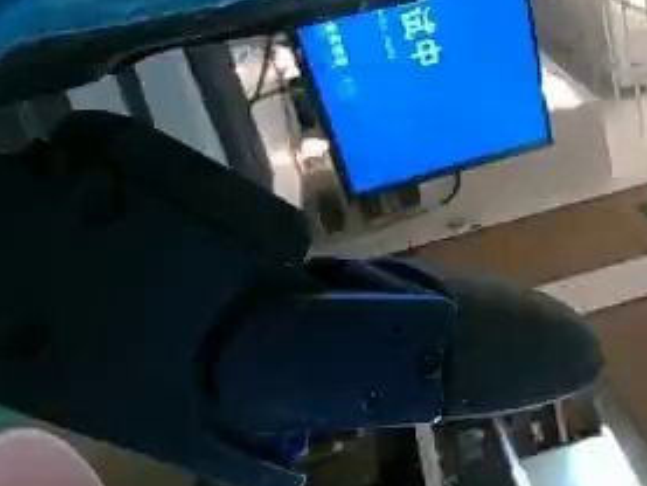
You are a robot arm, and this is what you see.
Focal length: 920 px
**Does point (437, 12) appear deeper in the image than point (620, 220)? Return a boolean.**
false

**distance from point (620, 220) to point (437, 12)?**
3.26 m

**What is the distance between the camera and point (487, 442)?**
3.10 m

**Please tell me the depth of point (419, 19) as seen from the camera.**
1.30 m

